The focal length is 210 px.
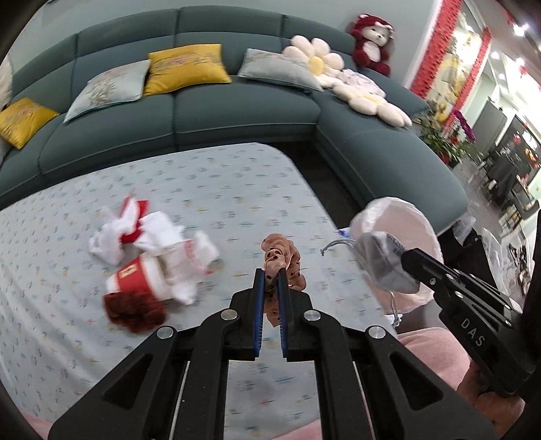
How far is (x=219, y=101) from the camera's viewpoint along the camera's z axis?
76.6 cm

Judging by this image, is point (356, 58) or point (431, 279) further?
point (356, 58)

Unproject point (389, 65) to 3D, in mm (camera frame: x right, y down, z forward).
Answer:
(1076, -1400, 1275)

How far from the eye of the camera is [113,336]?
0.197 m

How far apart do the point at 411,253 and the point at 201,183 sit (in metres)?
0.374

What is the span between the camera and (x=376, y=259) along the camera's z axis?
15.4 centimetres

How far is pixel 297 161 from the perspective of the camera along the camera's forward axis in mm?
1238

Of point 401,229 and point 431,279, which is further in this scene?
point 401,229

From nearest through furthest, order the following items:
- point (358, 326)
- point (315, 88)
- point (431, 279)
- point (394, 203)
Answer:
point (431, 279), point (358, 326), point (394, 203), point (315, 88)

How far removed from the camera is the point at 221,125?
78.8 cm

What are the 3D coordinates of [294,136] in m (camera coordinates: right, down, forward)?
(0.124, -0.428, 1.018)

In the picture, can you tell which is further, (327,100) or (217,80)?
(327,100)

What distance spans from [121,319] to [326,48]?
1780mm

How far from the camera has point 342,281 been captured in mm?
321

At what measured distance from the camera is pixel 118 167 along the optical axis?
389 millimetres

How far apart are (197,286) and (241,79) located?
1.029 meters

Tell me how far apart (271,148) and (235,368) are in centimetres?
48.2

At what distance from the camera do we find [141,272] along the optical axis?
233 mm

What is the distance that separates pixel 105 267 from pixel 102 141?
2.121 ft

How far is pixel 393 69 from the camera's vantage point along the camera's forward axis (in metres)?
1.265

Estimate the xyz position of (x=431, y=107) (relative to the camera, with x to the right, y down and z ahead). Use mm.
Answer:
(1757, -1228, 1534)

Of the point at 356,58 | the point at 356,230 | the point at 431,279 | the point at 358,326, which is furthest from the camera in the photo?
the point at 356,58

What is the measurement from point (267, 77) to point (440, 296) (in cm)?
108.7
